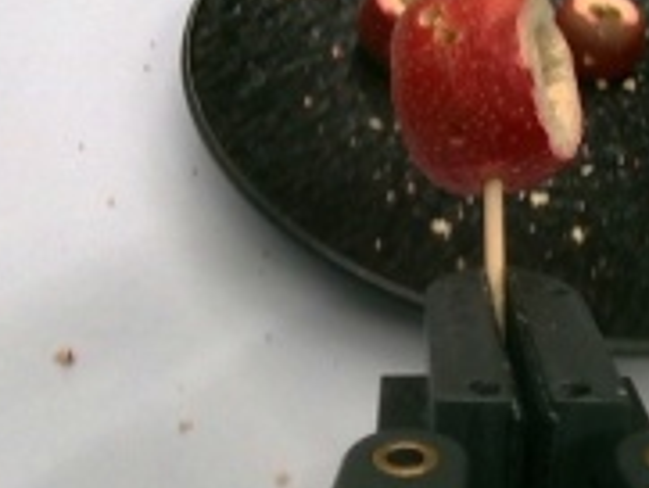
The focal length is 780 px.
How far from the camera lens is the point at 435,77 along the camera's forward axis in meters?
0.091

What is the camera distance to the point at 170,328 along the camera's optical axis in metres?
0.185

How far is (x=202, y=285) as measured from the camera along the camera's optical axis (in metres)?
0.193

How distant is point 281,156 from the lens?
197mm

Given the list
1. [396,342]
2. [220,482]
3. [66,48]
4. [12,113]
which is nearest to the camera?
[220,482]

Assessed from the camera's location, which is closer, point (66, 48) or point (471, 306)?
point (471, 306)

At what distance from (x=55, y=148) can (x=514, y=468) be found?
18.0 cm

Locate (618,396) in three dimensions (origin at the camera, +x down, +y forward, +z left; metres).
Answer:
(0.015, 0.071, -0.028)

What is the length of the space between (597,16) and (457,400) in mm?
201

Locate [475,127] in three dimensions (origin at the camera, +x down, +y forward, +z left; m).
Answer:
(-0.014, 0.090, -0.018)

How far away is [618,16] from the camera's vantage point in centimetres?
23.7

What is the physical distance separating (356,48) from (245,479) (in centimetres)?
13.8

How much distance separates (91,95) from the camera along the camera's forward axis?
0.786ft

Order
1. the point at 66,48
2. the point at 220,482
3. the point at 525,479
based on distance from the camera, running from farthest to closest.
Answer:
the point at 66,48, the point at 220,482, the point at 525,479

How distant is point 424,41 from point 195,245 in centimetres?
12.1

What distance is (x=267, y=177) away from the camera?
188 millimetres

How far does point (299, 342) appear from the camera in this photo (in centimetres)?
18.3

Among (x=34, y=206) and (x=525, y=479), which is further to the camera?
(x=34, y=206)

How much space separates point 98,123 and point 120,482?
111 mm

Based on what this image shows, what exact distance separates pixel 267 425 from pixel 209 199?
0.069 metres

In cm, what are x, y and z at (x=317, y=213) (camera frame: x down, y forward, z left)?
(-0.7, 18.2, 0.1)

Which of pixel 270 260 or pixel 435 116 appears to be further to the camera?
pixel 270 260

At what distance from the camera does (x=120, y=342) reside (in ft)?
0.597
